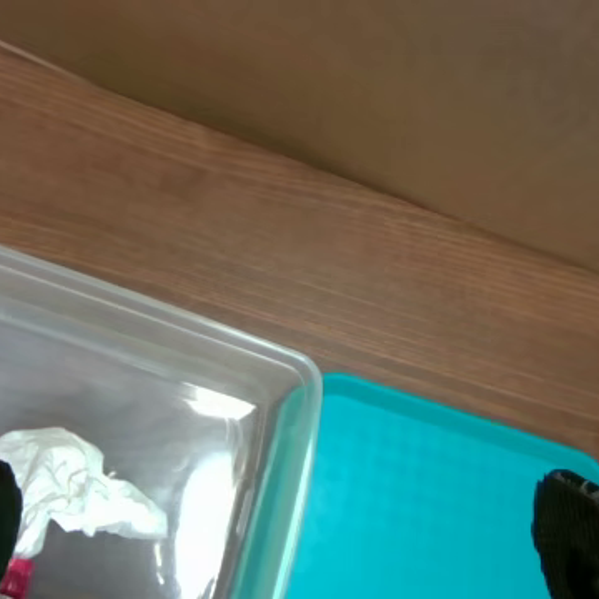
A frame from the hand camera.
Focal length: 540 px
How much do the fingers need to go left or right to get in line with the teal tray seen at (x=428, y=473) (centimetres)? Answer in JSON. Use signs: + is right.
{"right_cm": 11.8}
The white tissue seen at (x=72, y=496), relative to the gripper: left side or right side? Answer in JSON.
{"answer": "left"}
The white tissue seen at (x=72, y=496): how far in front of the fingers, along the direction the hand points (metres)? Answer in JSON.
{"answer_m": 0.160}
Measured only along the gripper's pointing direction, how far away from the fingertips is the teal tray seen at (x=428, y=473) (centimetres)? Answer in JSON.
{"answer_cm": 25.3}
